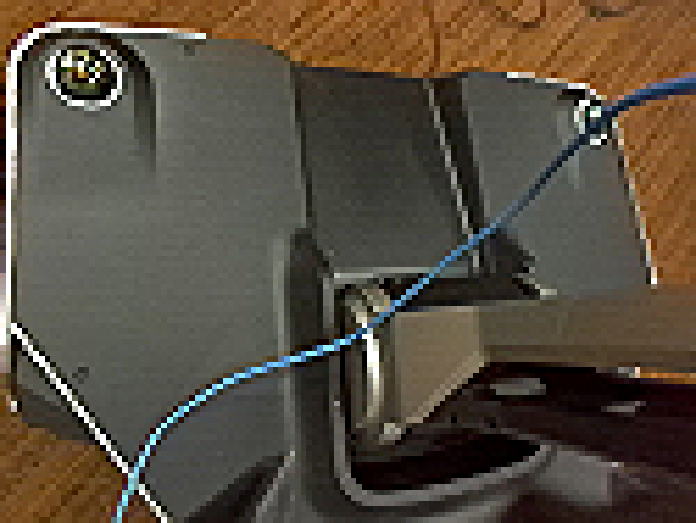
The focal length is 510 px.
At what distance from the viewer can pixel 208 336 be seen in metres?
0.394

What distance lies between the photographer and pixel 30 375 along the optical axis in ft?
1.181

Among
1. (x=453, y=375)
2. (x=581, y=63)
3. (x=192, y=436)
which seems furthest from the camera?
(x=581, y=63)

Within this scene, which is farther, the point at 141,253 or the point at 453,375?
the point at 141,253

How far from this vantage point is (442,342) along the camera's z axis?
312mm

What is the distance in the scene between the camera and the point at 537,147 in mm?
571

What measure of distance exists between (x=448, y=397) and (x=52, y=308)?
0.284 m

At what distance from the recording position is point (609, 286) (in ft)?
1.875

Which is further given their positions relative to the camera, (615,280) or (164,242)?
(615,280)

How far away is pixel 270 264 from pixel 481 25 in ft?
2.330

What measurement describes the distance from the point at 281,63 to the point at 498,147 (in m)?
0.247

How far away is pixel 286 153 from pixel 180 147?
8.8 cm

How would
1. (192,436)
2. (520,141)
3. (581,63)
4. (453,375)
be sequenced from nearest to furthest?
1. (453,375)
2. (192,436)
3. (520,141)
4. (581,63)

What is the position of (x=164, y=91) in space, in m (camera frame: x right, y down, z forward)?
(-0.153, -0.142, 0.428)

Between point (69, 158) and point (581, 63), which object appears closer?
point (69, 158)

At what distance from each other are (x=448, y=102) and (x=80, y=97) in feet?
1.190

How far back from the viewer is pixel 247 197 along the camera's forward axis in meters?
0.429

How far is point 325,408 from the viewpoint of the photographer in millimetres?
385

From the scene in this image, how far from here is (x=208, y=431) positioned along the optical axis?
0.377 meters

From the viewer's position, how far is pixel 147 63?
1.406 ft

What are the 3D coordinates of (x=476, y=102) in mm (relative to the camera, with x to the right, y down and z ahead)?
(141, -175, 552)

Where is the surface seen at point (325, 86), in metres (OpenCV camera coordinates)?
(-0.023, -0.182, 0.524)

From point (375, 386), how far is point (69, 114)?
1.023 ft
